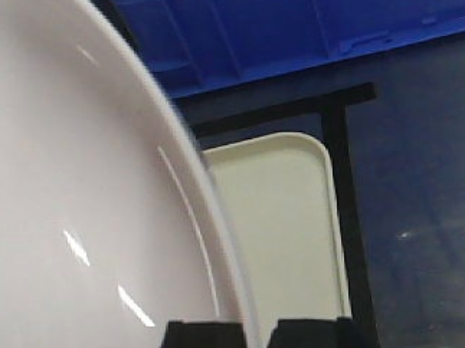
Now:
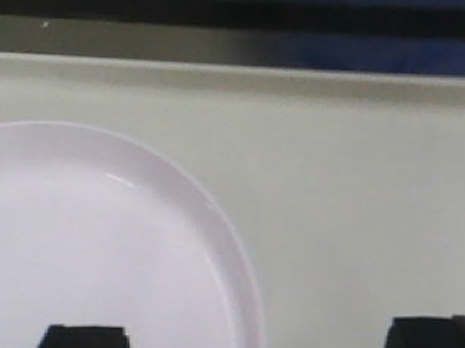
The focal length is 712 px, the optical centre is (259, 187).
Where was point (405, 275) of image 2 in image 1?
[256, 245]
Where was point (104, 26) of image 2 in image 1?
hidden
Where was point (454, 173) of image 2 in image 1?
[276, 187]
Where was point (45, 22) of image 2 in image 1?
hidden
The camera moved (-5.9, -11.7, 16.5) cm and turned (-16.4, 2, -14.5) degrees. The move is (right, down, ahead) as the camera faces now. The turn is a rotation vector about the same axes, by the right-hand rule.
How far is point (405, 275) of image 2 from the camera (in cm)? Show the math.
In image 1: (256, 245)
Lens distortion: small
Corrected for the turn = (256, 245) rotated by (16.4, -2, 14.5) degrees = (242, 35)
Disparity in y = 35 - 275 = -240 px
Pixels from centre = 35 - 187 = -152 px
Depth = (focal length * move down - pixels from centre * move ahead) / disparity = (712 * (-11.7) - (-152) * 16.5) / (-240) = (-8330.4 - (-2508)) / (-240) = -5822.4 / (-240) = 24.3 cm
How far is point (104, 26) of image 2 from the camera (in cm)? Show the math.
In image 1: hidden, so can't triangulate
Depth ~ 31.6 cm
